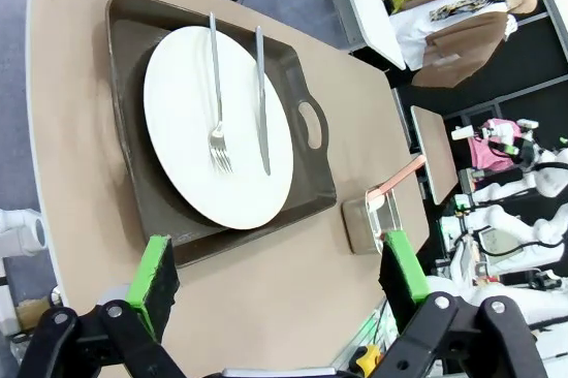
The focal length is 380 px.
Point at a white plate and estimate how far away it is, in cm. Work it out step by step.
Pixel: (243, 199)
Endpoints: (171, 33), (265, 222)
Apparent size = √((265 − 171)² + (222 − 33)²) = 211 px
Real size ≈ 25.0 cm
Depth = focal length × real size ÷ apparent size = 380 × 25.0 ÷ 211 = 45.0 cm
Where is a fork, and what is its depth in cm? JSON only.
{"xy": [217, 140], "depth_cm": 43.4}
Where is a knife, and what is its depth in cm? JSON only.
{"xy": [258, 30], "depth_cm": 54.2}
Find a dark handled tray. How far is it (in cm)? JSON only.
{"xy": [139, 20], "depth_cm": 39.7}
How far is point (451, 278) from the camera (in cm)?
189.1
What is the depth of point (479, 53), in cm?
174.7
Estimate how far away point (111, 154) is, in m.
0.33
